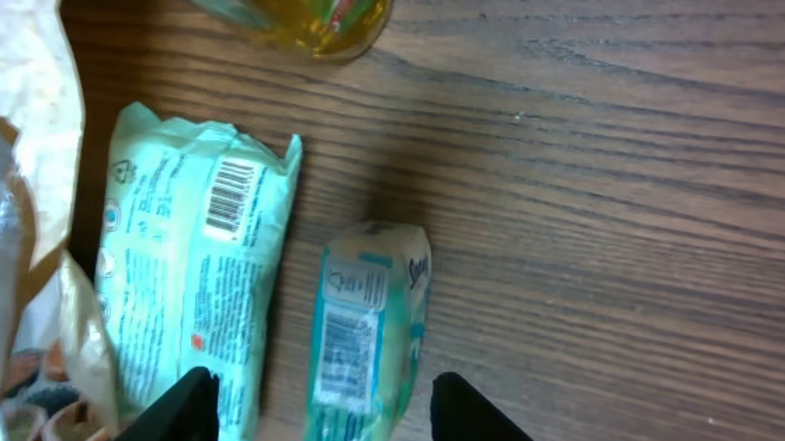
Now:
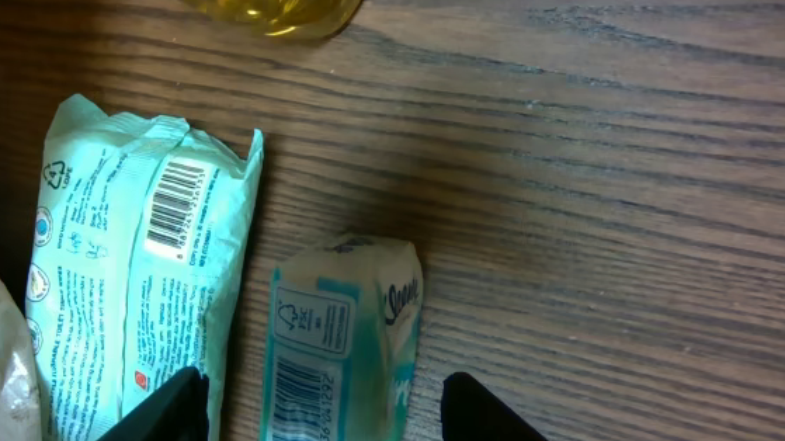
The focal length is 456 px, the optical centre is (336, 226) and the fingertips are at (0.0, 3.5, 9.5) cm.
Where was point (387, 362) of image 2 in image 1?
[409, 318]
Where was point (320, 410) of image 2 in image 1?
[360, 352]
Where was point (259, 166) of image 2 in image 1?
[298, 165]
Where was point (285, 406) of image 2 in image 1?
[333, 349]
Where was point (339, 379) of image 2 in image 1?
[375, 328]
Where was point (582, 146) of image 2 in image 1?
[558, 150]
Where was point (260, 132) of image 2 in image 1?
[297, 137]
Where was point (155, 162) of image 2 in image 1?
[210, 161]
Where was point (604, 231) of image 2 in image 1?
[575, 217]
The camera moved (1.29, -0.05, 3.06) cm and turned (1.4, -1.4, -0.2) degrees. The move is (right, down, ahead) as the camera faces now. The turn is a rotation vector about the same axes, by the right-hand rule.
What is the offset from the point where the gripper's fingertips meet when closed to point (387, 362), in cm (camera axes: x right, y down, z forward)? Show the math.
Same point in image 1: (409, 318)
Lens distortion: small
With the camera's turn undone = (409, 318) rotated by (-1.4, 1.4, 0.2) degrees = (421, 330)
Disparity in x = 421 - 387 = 34 px
Pixels from centre = 421 - 336 = 85 px
Depth = (focal length * move right - pixels from centre * move ahead) / disparity = (456 * 1.29 - 85 * 3.06) / 34 = (588.24 - 260.1) / 34 = 328.14 / 34 = 9.7 cm
Right of the camera = (x - centre x) * depth / focal length = (387 - 336) * 9.7 / 456 = 1.1 cm
Down from the camera = (y - centre y) * depth / focal length = (362 - 226) * 9.7 / 456 = 2.9 cm
From the fingertips = (right, down, depth) - fingertips = (1.1, 2.9, 9.7) - (0.0, 3.5, 9.5) = (1.1, -0.6, 0.2) cm
Between the fingers? yes
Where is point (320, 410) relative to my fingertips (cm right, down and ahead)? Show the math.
Same point in image 1: (360, 352)
Lens distortion: small
With the camera's turn undone = (360, 352) rotated by (-1.4, 1.4, 0.2) degrees = (371, 364)
Disparity in x = 371 - 320 = 51 px
Pixels from centre = 371 - 336 = 35 px
Depth = (focal length * move right - pixels from centre * move ahead) / disparity = (456 * 1.29 - 35 * 3.06) / 51 = (588.24 - 107.1) / 51 = 481.14 / 51 = 9.4 cm
Right of the camera = (x - centre x) * depth / focal length = (320 - 336) * 9.4 / 456 = -0.3 cm
Down from the camera = (y - centre y) * depth / focal length = (410 - 226) * 9.4 / 456 = 3.8 cm
From the fingertips = (right, down, depth) - fingertips = (-0.3, 3.8, 9.4) - (0.0, 3.5, 9.5) = (-0.3, 0.3, -0.1) cm
Between the fingers? yes
